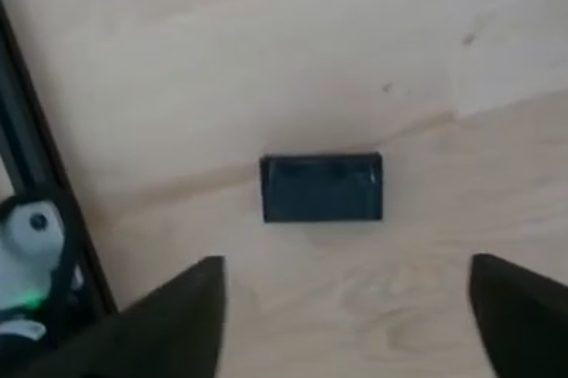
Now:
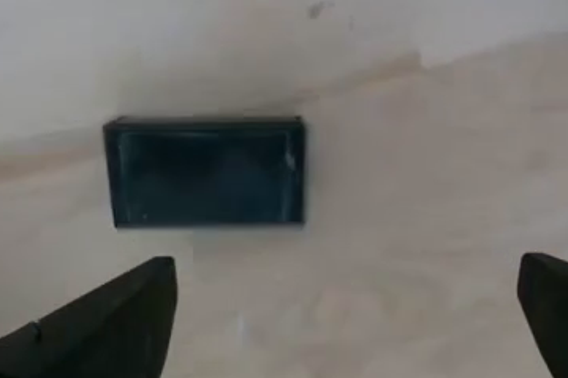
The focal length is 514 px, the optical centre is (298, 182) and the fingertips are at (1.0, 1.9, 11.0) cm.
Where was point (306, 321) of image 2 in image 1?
[381, 287]
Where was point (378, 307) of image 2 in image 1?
[432, 277]
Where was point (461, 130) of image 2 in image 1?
[487, 158]
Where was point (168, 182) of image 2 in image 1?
[298, 192]
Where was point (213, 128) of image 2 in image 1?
[325, 159]
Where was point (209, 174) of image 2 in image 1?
[322, 189]
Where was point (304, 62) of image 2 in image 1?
[380, 118]
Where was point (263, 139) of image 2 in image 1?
[355, 166]
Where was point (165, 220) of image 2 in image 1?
[294, 218]
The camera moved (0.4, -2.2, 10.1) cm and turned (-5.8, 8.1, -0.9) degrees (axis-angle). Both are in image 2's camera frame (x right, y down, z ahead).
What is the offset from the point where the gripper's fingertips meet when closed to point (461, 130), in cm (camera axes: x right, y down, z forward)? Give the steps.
In image 1: (487, 158)
Lens distortion: small
With the camera's turn undone = (487, 158) rotated by (5.8, -8.1, 0.9) degrees = (410, 110)
Shift in x = 410 − 461 = -51 px
Pixels from centre = 410 − 298 = 112 px
Depth = (focal length × move right − pixels from centre × move ahead) / shift = (514 × 0.4 − 112 × 10.1) / (-51) = (205.6 − 1131.2) / (-51) = -925.6 / (-51) = 18.1 cm
Right of the camera = (x − centre x) × depth / focal length = (461 − 298) × 18.1 / 514 = 5.7 cm
Down from the camera = (y − centre y) × depth / focal length = (130 − 182) × 18.1 / 514 = -1.8 cm
From the fingertips = (right, down, depth) − fingertips = (5.7, -1.8, 18.1) − (1.0, 1.9, 11.0) = (4.7, -3.7, 7.1) cm
Is that point where the fingertips would close? no
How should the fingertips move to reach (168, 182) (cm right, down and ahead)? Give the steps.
In image 1: (298, 192)
Lens distortion: small
With the camera's turn undone = (298, 192) rotated by (5.8, -8.1, 0.9) degrees = (225, 139)
Shift in x = 225 − 168 = 57 px
Pixels from centre = 225 − 298 = -73 px
Depth = (focal length × move right − pixels from centre × move ahead) / shift = (514 × 0.4 − (-73) × 10.1) / 57 = (205.6 − (-737.3)) / 57 = 942.9 / 57 = 16.5 cm
Right of the camera = (x − centre x) × depth / focal length = (168 − 298) × 16.5 / 514 = -4.2 cm
Down from the camera = (y − centre y) × depth / focal length = (182 − 182) × 16.5 / 514 = 0.0 cm
From the fingertips = (right, down, depth) − fingertips = (-4.2, 0.0, 16.5) − (1.0, 1.9, 11.0) = (-5.2, -1.9, 5.5) cm
Is that point where the fingertips would close? no
